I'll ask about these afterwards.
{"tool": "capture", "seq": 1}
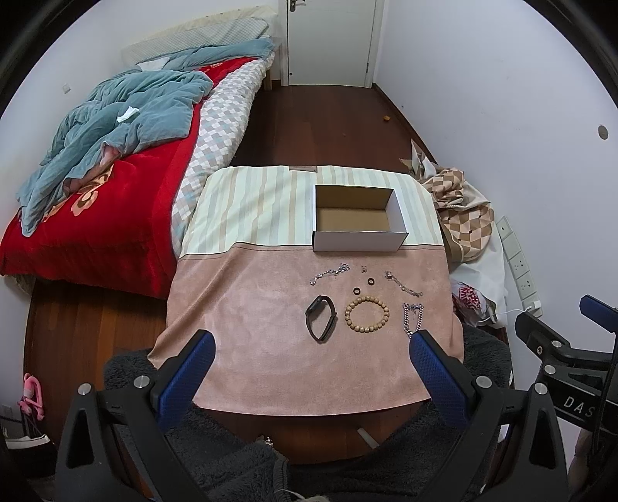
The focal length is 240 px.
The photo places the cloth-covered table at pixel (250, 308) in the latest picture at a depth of 40.9 cm.
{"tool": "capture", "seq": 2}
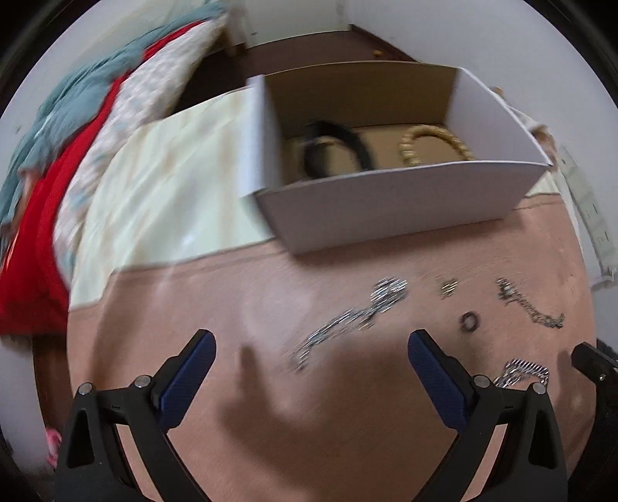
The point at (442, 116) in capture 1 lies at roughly 103.4 cm from the camera.
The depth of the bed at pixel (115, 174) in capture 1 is 52.0 cm.
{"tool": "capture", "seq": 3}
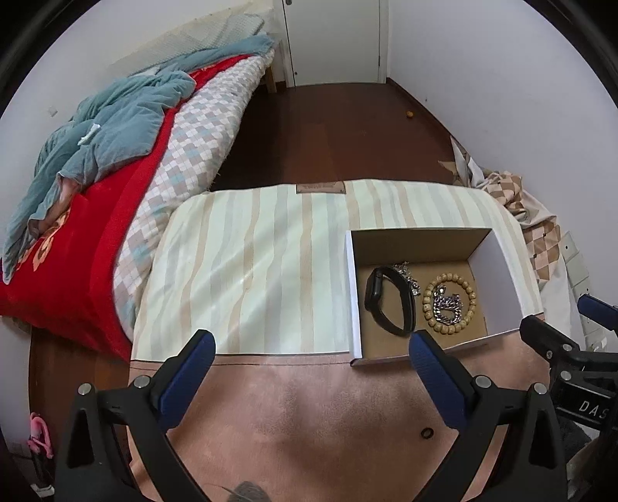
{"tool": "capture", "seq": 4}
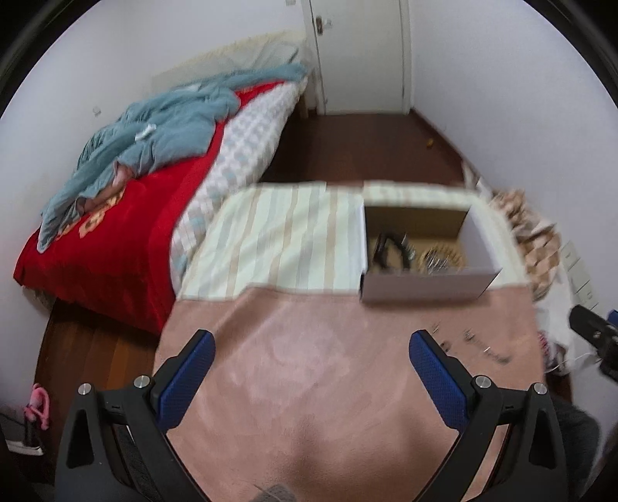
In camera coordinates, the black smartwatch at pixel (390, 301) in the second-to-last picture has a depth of 25.1 cm.
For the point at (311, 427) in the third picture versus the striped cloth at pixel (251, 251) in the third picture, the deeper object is the striped cloth at pixel (251, 251) in the third picture.
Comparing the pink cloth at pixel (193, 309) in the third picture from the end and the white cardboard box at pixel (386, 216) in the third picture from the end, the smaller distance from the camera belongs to the white cardboard box.
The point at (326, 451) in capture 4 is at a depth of 19.5 cm.
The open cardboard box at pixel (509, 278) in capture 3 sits 18.2 cm from the camera.
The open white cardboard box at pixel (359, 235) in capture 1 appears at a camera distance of 42.0 cm.
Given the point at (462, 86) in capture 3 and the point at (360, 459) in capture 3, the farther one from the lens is the point at (462, 86) in capture 3.
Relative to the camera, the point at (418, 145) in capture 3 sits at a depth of 113.0 cm.
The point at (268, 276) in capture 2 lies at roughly 15.2 cm from the camera.
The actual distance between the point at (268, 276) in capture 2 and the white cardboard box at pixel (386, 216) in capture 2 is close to 8.2 cm.
